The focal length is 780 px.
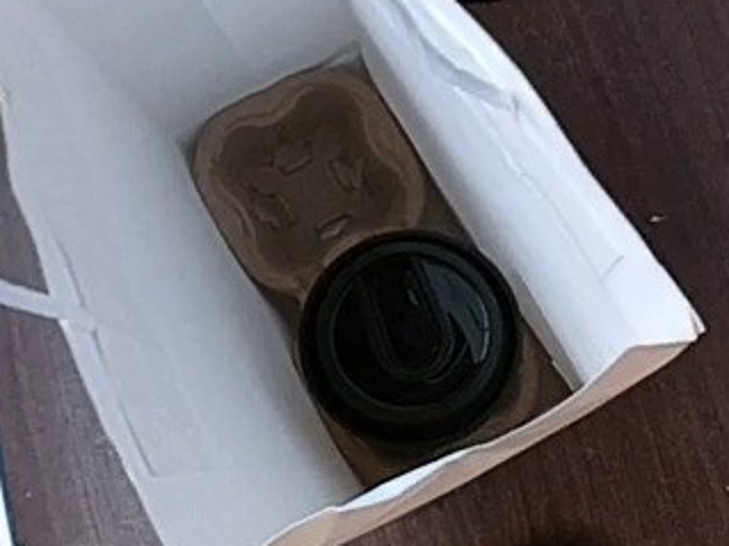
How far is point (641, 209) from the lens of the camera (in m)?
0.42

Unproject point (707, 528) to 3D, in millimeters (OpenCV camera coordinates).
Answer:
(184, 144, 382)

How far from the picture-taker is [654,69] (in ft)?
1.46

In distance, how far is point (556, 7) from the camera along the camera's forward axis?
0.46 metres

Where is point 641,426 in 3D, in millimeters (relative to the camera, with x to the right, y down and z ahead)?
(148, 86, 399)

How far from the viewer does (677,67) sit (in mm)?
443

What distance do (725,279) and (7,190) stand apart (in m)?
0.45

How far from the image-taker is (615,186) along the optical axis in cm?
43.1

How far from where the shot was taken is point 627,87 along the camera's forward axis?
44.4 cm

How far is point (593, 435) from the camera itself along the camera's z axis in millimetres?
401

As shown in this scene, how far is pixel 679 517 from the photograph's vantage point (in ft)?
1.26

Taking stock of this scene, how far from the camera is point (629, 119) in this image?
0.44 m

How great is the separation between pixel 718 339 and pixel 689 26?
0.20 m

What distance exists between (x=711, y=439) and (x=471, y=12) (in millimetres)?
295

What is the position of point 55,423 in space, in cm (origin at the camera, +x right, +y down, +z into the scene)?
(-18.3, 9.2, 43.2)
